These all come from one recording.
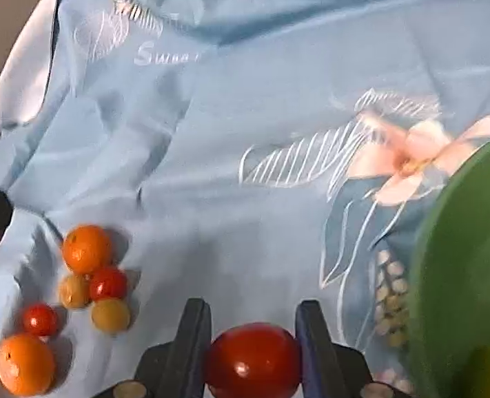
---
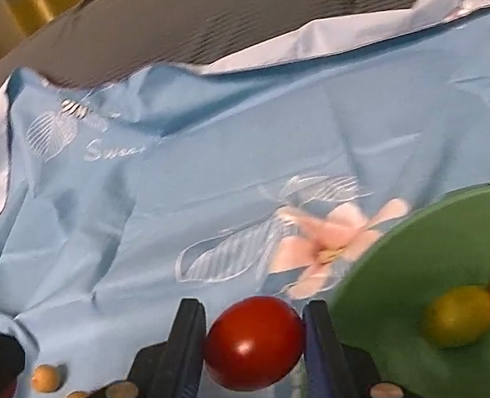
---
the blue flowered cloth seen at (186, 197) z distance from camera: 0.431 m
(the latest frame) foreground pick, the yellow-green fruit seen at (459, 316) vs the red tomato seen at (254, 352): the red tomato
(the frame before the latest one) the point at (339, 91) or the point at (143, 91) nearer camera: the point at (339, 91)
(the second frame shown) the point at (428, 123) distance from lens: 0.363 m
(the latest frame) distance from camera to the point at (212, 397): 0.262 m
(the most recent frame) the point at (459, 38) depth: 0.430 m
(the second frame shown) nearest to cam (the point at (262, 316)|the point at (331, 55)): the point at (262, 316)
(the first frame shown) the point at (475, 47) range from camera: 0.332 m
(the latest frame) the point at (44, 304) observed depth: 0.354 m
